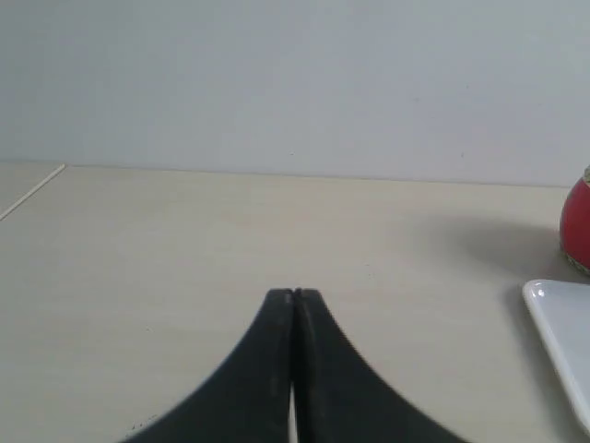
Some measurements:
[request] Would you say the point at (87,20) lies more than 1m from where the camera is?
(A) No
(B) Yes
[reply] A
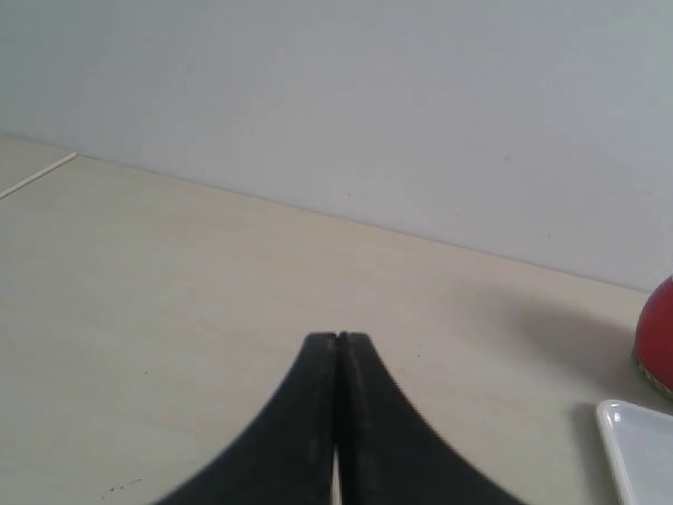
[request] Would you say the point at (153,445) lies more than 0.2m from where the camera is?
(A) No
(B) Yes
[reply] B
